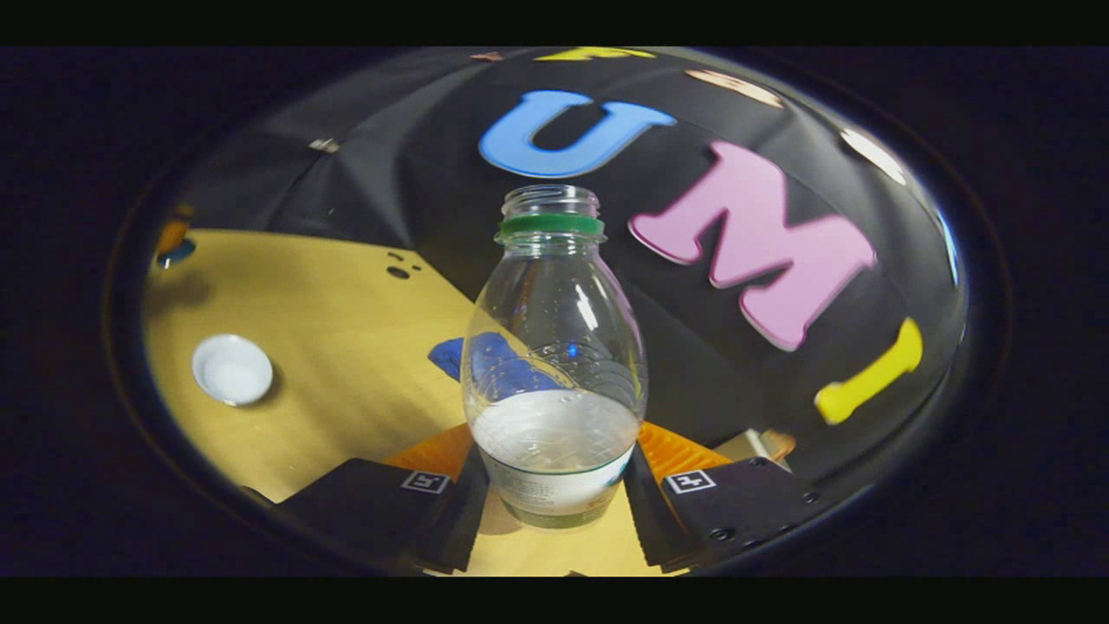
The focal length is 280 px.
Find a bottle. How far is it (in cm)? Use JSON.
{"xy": [552, 345], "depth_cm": 7.8}
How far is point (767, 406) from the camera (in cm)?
38.7
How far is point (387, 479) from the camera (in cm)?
6.4
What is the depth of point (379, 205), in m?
0.505
